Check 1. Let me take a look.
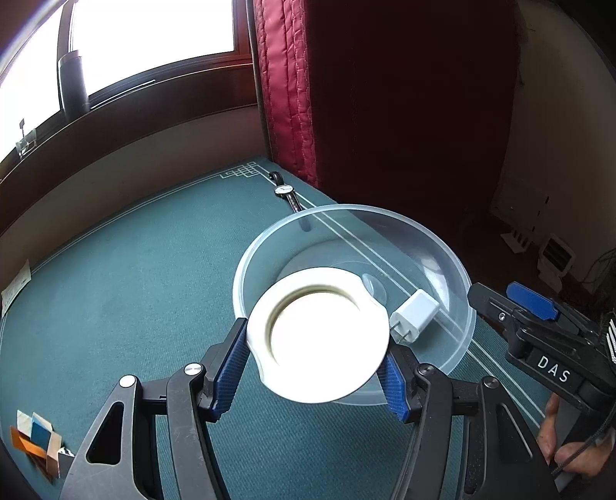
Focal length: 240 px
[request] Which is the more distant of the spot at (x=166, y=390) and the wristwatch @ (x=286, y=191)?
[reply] the wristwatch @ (x=286, y=191)
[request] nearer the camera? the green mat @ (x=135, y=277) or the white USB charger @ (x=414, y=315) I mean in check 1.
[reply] the white USB charger
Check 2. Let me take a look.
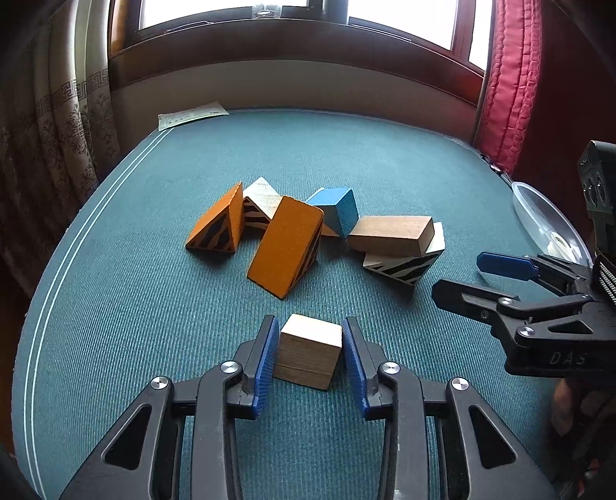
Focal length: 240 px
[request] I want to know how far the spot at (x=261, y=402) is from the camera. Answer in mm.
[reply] 70 mm
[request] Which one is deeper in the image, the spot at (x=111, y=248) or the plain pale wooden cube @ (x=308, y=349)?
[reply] the spot at (x=111, y=248)
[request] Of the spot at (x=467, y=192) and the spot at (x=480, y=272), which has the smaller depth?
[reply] the spot at (x=480, y=272)
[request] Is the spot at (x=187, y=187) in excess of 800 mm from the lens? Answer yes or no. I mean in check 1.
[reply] no
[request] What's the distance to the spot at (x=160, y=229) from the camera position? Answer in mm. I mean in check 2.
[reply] 174 mm
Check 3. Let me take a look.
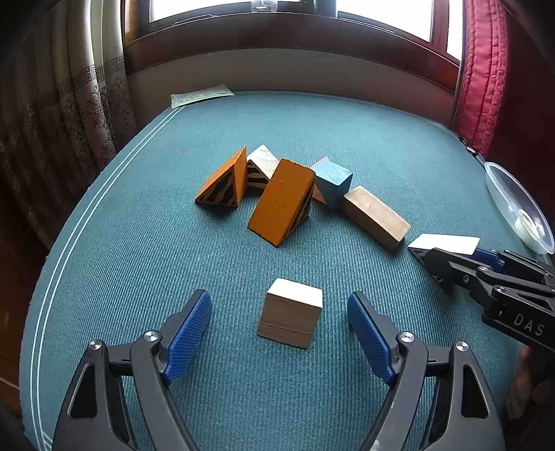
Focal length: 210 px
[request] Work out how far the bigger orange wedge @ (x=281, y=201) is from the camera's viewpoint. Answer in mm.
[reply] 149 mm
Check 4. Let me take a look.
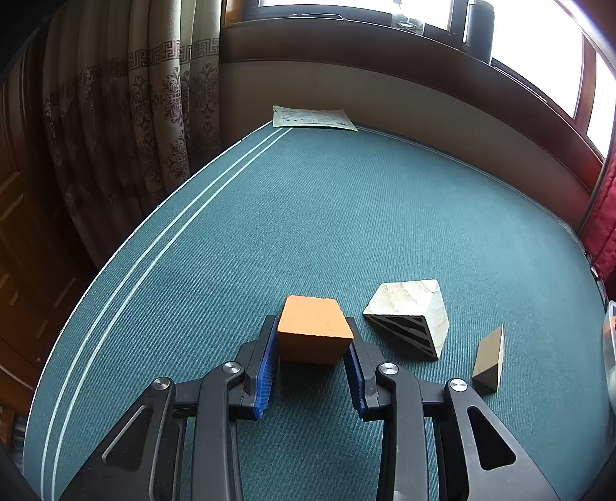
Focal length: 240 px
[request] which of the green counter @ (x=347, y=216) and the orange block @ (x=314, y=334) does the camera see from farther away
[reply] the green counter
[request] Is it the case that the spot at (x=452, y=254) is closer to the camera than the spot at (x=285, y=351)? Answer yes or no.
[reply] no
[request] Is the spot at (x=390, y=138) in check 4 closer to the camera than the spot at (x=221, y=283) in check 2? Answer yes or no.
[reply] no
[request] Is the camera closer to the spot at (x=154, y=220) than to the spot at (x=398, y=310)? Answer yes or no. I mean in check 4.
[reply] no
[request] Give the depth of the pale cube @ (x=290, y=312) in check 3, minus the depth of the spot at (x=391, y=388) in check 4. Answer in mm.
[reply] 36 mm
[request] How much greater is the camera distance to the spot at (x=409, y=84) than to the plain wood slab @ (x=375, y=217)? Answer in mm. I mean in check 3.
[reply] 275 mm
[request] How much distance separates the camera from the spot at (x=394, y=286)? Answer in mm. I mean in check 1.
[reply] 240 mm
